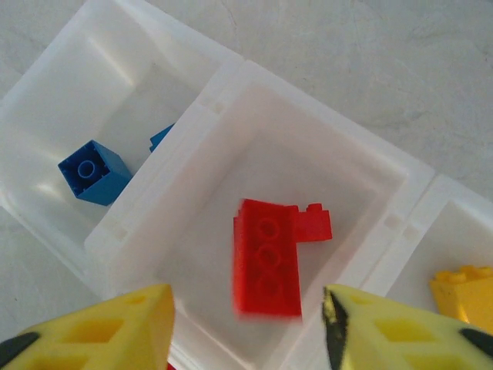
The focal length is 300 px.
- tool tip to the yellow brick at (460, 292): 6.2 inches
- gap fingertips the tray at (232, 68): 5.3 inches
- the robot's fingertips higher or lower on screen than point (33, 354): higher
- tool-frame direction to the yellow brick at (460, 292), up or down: down
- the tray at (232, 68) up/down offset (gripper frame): up 2.2 inches
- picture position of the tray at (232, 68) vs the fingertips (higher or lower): higher
